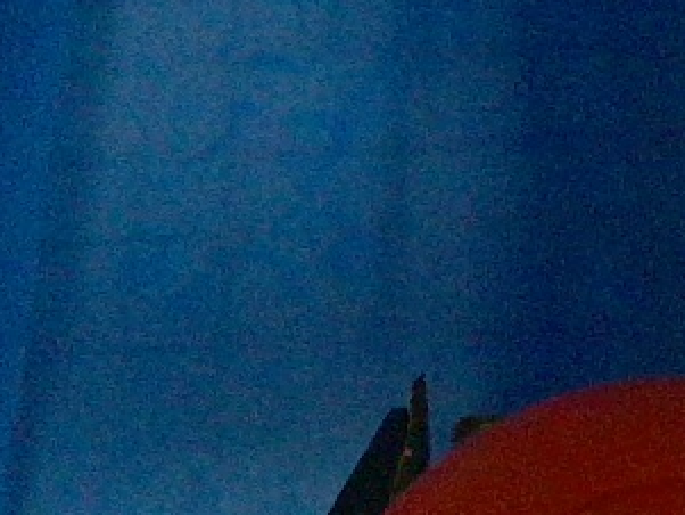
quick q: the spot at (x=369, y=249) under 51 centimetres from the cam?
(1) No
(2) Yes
(2) Yes
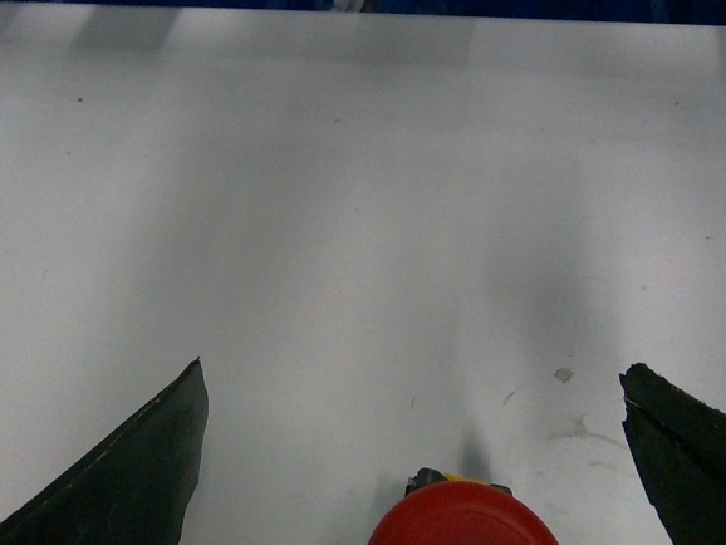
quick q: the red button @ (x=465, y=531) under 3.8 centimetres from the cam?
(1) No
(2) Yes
(1) No
